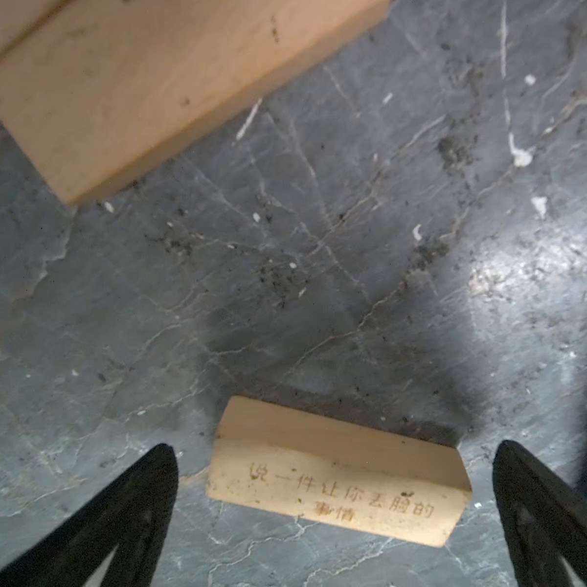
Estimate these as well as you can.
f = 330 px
In the real world, the longest dimension of the wide tan wooden block at pixel <295, 463> is about 7.5 cm.
